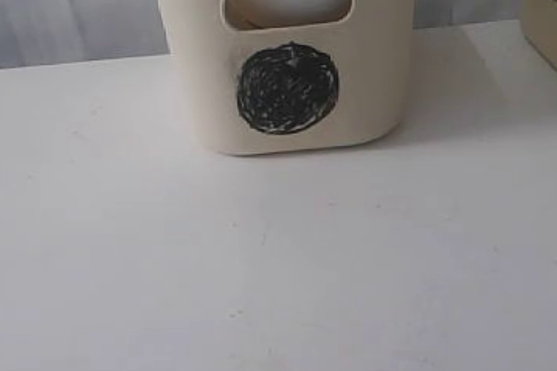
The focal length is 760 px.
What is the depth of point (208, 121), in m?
0.516
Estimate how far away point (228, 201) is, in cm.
48.7
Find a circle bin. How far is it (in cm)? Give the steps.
Location: (289, 33)
Endpoints: (165, 26), (411, 26)
Apparent size = 411 - 165 = 246 px
Real size ≈ 15.5 cm
Distance = focal length * real size / apparent size = 760 * 15.5 / 246 = 47.9 cm
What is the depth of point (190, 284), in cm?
41.8
